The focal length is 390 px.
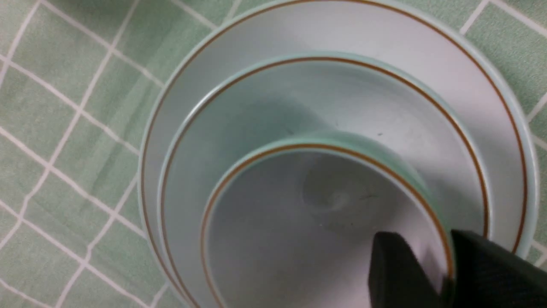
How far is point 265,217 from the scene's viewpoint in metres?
0.16

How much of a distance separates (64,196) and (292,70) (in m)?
0.16

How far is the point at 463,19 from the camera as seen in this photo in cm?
17.4

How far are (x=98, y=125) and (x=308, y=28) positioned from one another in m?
0.12

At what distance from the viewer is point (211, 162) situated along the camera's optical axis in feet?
0.55

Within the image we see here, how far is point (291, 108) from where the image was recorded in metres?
0.16

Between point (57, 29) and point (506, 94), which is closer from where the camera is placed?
point (506, 94)

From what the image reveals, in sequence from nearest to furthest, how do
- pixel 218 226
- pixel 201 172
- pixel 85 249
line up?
pixel 218 226, pixel 201 172, pixel 85 249

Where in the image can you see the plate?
[427,34]

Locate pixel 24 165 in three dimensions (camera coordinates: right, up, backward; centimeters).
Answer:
(-14.7, -0.2, -22.3)

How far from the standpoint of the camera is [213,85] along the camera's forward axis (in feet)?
0.60

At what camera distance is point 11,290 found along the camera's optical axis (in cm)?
23.8

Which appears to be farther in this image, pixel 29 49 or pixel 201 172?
pixel 29 49

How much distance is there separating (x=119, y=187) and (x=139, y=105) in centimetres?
4.8

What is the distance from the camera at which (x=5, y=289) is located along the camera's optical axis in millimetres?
239

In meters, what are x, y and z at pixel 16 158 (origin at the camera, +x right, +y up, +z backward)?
(-0.152, 0.002, -0.223)

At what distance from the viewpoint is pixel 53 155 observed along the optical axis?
0.718 feet
